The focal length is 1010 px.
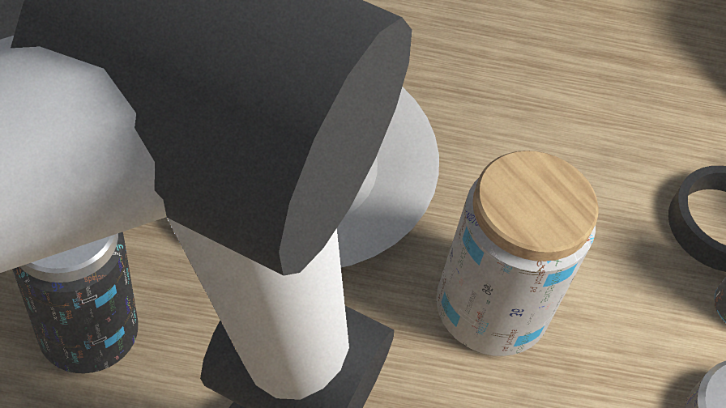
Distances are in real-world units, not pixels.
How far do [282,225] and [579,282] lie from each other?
0.59 m

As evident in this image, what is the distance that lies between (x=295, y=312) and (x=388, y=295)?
392 mm

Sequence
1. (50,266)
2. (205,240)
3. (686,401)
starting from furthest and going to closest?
(686,401) > (50,266) > (205,240)

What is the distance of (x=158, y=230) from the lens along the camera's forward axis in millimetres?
784

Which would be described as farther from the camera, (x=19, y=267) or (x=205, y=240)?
(x=19, y=267)

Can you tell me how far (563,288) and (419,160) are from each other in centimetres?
19.6

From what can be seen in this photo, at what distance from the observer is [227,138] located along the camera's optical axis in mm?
235

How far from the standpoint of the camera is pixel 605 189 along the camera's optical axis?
33.56 inches

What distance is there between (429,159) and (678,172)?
8.76 inches

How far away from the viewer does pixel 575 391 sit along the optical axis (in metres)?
0.74

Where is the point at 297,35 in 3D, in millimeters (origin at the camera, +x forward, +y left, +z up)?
(237, 15, 40)

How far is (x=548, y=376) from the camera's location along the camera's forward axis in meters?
0.74

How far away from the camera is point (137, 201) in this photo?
0.25 metres

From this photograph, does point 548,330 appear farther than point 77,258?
Yes

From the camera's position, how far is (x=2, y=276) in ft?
2.45

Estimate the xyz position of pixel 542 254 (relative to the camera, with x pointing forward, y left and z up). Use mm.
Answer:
(636, -113, -32)

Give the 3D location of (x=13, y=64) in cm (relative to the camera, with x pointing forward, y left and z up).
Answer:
(24.2, 8.4, 3.4)

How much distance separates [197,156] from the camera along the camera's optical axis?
238 millimetres

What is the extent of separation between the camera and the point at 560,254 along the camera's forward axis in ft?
2.10

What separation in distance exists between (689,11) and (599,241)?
12.13 inches

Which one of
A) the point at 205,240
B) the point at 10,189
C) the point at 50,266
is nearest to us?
the point at 10,189

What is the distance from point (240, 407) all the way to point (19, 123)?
460mm

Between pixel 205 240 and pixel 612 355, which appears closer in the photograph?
pixel 205 240
